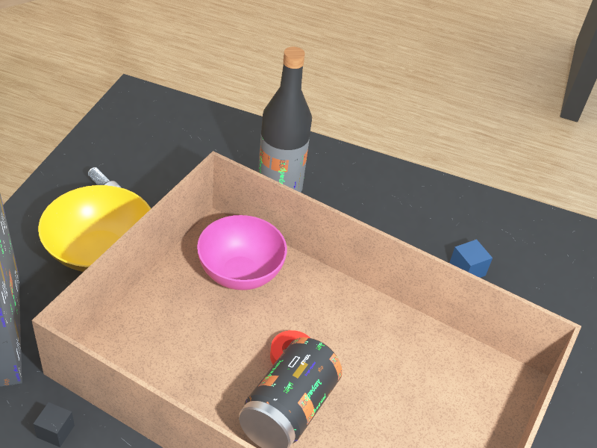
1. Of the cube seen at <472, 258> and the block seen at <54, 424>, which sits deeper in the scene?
the cube
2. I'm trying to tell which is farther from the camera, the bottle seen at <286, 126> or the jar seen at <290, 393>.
the bottle
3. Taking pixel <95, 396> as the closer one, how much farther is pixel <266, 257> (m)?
0.21 meters
